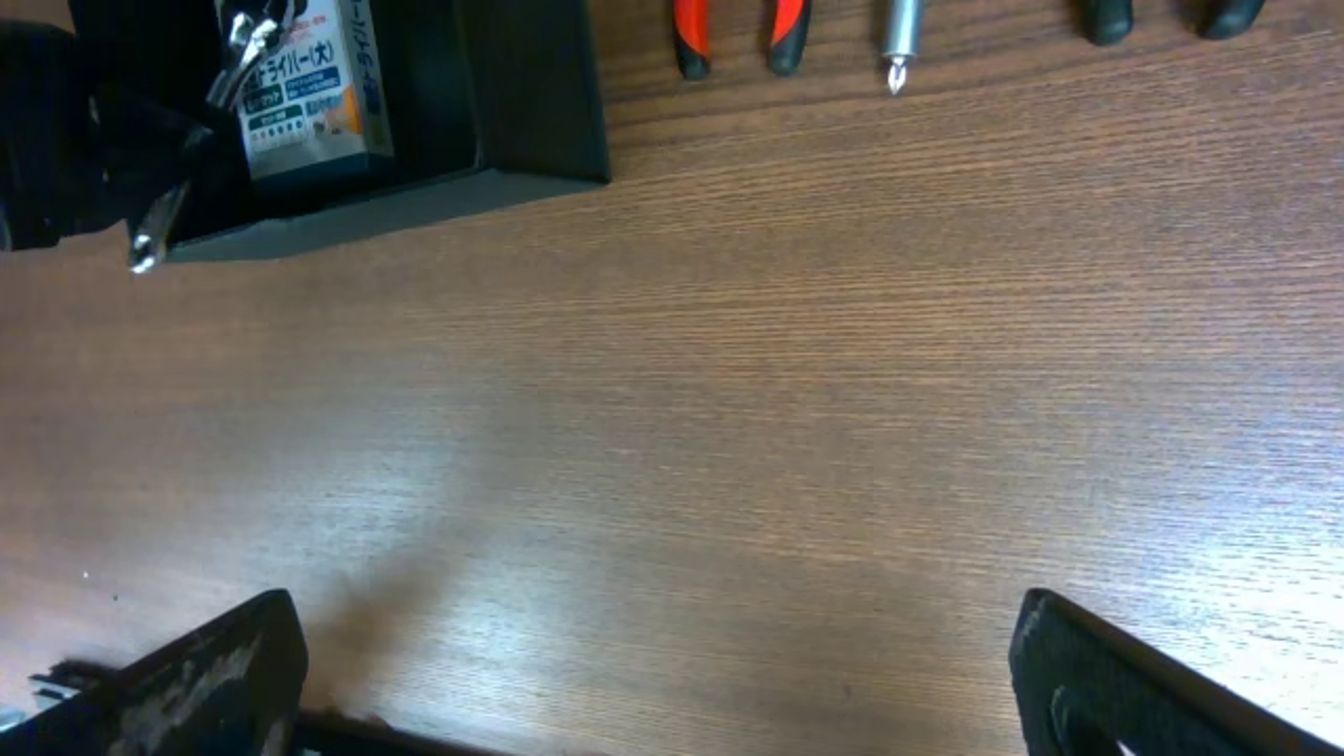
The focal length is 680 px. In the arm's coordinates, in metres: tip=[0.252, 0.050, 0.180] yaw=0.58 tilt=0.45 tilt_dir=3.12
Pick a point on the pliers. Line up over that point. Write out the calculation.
Pliers: at (694, 70)
Where the gripper would land: (846, 384)
Gap right in the image ≈ -0.063 m
Gap up in the image ≈ 0.120 m
Image right, in the arm's axes = (cos(yaw), sin(yaw)) = (cos(0.58), sin(0.58)) = (0.836, 0.548)
Image up, in the arm's axes = (-sin(yaw), cos(yaw)) = (-0.548, 0.836)
Move = gap right × image right + gap up × image up = -0.063 × (0.836, 0.548) + 0.120 × (-0.548, 0.836) = (-0.118, 0.066) m
Target = tip + move = (0.252, 0.050) + (-0.118, 0.066) = (0.134, 0.116) m
Length of the move = √((-0.118)² + 0.066²) = 0.135 m
Already lined up (within 0.02 m)? 0.135 ≥ 0.02, so no
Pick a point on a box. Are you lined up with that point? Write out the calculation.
Box: at (492, 93)
Where the gripper would land: (846, 384)
Gap right in the image ≈ -0.108 m
Gap up in the image ≈ 0.102 m
Image right, in the arm's axes = (cos(yaw), sin(yaw)) = (cos(0.58), sin(0.58)) = (0.836, 0.548)
Image up, in the arm's axes = (-sin(yaw), cos(yaw)) = (-0.548, 0.836)
Move = gap right × image right + gap up × image up = -0.108 × (0.836, 0.548) + 0.102 × (-0.548, 0.836) = (-0.146, 0.026) m
Target = tip + move = (0.252, 0.050) + (-0.146, 0.026) = (0.106, 0.076) m
Length of the move = √((-0.146)² + 0.026²) = 0.148 m
Lined up (within 0.02 m)? 0.148 ≥ 0.02, so no
